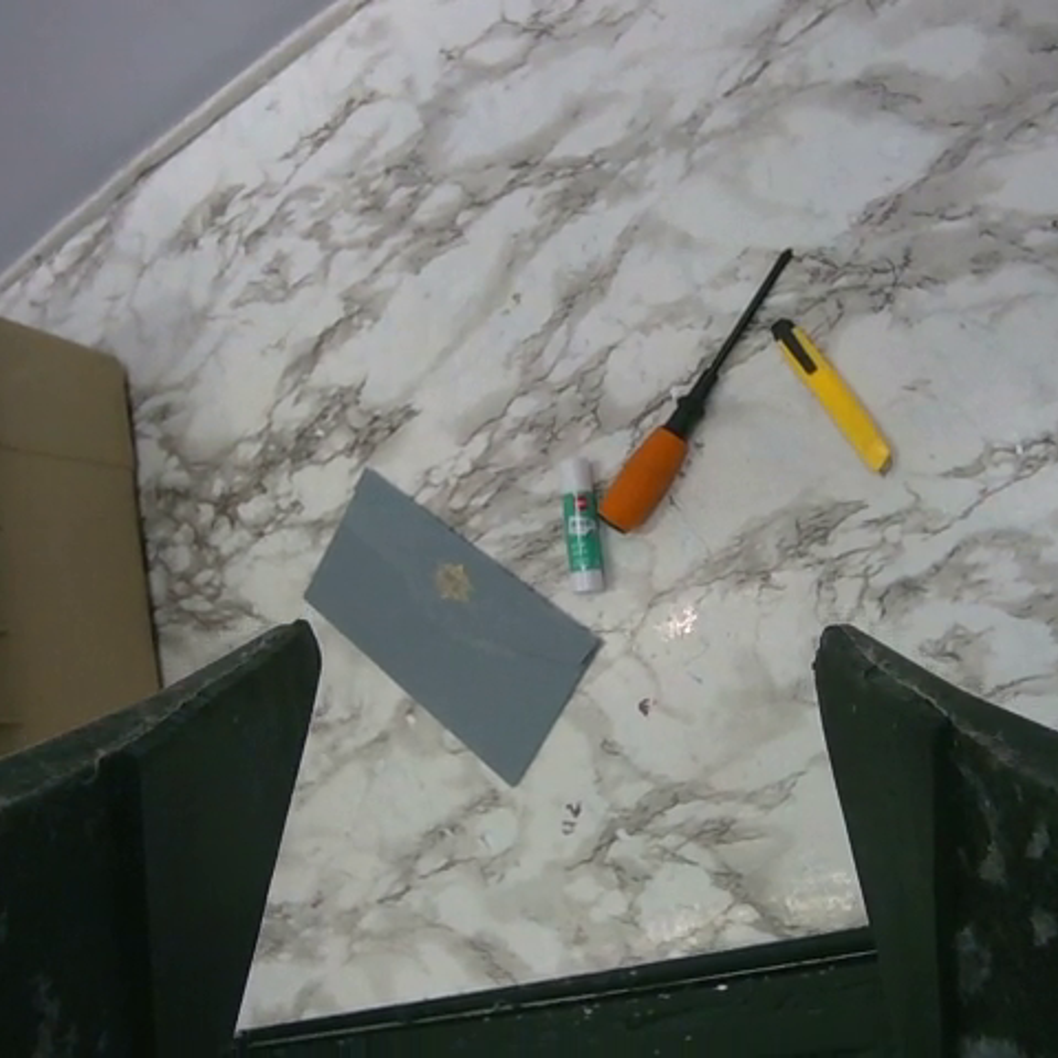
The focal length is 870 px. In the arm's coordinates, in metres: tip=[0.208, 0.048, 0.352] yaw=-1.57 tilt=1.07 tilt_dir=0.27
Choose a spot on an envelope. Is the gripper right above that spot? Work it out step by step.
Envelope: pixel (446, 620)
Where the gripper would land: (885, 646)
Offset right in the picture ≈ -0.279 m
Offset up in the picture ≈ 0.023 m
Picture right, in the arm's axes = (cos(yaw), sin(yaw)) = (cos(-1.57), sin(-1.57)) = (0.001, -1.000)
Picture up, in the arm's axes = (-sin(yaw), cos(yaw)) = (1.000, 0.001)
Move = offset right · picture right + offset up · picture up = -0.279 · (0.001, -1.000) + 0.023 · (1.000, 0.001) = (0.023, 0.279) m
New position = tip + move = (0.208, 0.048) + (0.023, 0.279) = (0.231, 0.327) m
Distance to move = √(0.023² + 0.279²) = 0.280 m
Lined up (within 0.02 m)? 0.280 ≥ 0.02, so no
